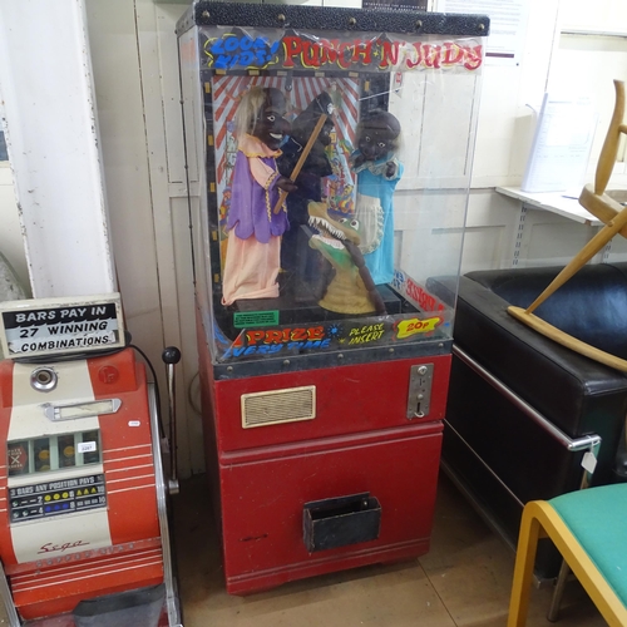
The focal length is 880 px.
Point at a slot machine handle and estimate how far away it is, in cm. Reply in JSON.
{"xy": [172, 403], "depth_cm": 207.4}
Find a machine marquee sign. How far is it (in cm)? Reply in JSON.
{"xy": [339, 54], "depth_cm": 173.3}
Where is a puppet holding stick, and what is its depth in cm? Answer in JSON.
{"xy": [257, 200], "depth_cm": 185.1}
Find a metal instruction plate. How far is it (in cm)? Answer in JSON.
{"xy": [57, 498], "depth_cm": 181.9}
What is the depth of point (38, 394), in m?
1.852
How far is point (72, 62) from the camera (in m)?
1.821
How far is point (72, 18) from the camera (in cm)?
179.2
